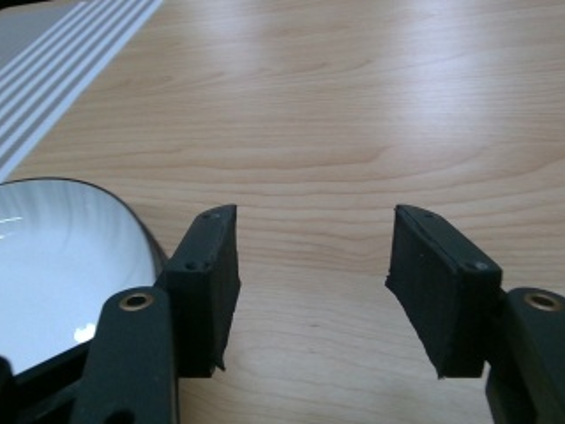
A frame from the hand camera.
<question>Could you estimate how far the spot at pixel (539,235) is from the camera (m)?</question>
<answer>Around 0.167 m.</answer>
<question>Distance from camera to the spot at pixel (272,25) minus distance to the spot at pixel (297,338): what is it (m)?</question>
<answer>0.195 m, approximately.</answer>
<question>farther from camera: the spot at pixel (345,352) or the spot at pixel (124,317)?</question>
<answer>Farther: the spot at pixel (345,352)</answer>
<question>Work out how far the spot at pixel (297,338) is from the spot at pixel (209,288). I need it in m.</question>
<answer>0.098 m</answer>
